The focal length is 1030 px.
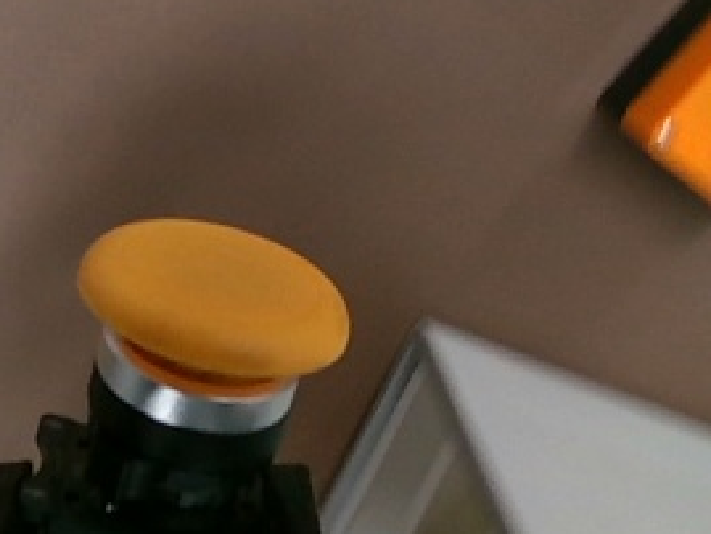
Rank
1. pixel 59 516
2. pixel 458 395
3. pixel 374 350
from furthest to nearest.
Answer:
pixel 374 350 → pixel 458 395 → pixel 59 516

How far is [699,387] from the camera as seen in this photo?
562mm

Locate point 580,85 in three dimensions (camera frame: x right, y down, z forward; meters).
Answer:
(0.103, -0.085, 0.487)

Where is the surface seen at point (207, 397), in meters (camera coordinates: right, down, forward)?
(-0.021, 0.018, 0.141)

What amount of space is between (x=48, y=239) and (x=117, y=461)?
36.1 cm

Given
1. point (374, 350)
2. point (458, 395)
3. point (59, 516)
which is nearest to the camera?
point (59, 516)

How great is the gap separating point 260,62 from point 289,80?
1.6cm

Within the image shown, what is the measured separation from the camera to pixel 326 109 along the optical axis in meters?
0.477

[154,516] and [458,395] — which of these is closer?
[154,516]

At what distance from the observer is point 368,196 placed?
49.8 cm

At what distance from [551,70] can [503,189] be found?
6.1 centimetres

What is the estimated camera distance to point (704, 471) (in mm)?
512

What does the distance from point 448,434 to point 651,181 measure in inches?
6.36

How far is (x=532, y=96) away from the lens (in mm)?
486

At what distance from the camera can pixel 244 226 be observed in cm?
49.6

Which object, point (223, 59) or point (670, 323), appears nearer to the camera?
point (223, 59)

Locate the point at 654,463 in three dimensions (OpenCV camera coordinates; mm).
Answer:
(131, 86, 492)

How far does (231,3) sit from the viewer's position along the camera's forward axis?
45.1 cm

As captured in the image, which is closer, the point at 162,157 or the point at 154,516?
the point at 154,516

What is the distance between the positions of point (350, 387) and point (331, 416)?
0.063 feet

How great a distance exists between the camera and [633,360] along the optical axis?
55.0 cm

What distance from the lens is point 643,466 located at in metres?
0.484
